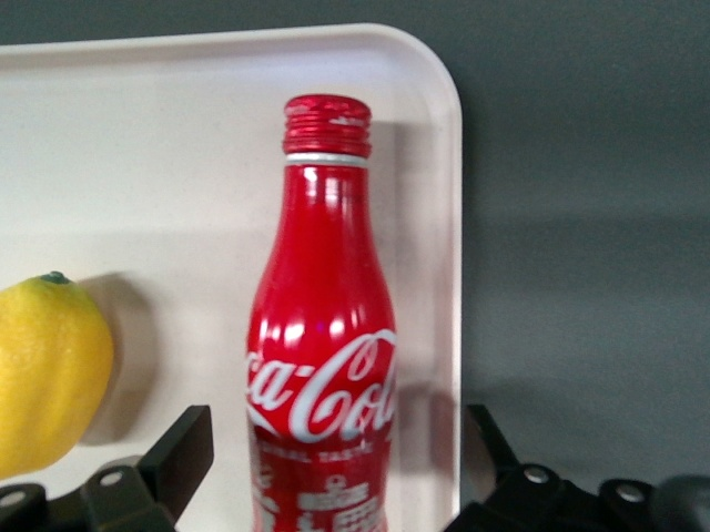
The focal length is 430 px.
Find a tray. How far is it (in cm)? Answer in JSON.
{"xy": [141, 157], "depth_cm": 17.4}
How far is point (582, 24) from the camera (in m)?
0.16
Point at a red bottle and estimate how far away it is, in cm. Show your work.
Pixel: (322, 329)
Endpoints: (252, 313), (392, 313)
Apparent size = 392 − 252 = 140 px
Actual size ≈ 4.4 cm
Depth = focal length × actual size ÷ apparent size = 430 × 4.4 ÷ 140 = 13.5 cm
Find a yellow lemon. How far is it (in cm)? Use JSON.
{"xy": [56, 335], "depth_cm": 14.9}
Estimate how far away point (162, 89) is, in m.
0.17
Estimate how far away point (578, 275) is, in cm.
17.0
